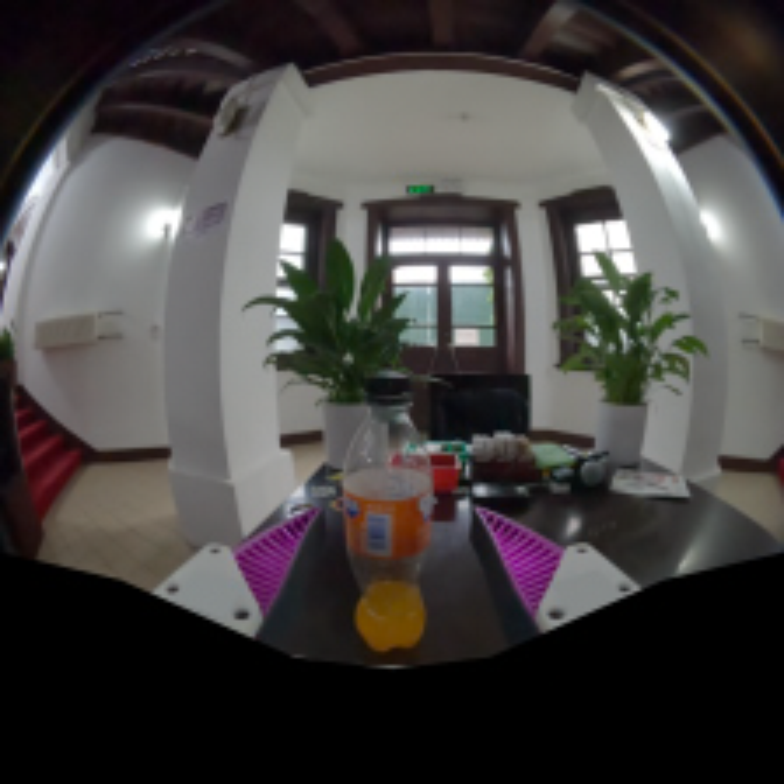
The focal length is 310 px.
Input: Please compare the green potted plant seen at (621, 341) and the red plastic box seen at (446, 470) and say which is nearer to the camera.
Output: the red plastic box
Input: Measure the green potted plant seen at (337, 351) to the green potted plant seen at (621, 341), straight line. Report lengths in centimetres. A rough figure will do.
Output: 73 centimeters
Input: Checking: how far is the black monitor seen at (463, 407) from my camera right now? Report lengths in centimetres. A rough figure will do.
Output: 115 centimeters
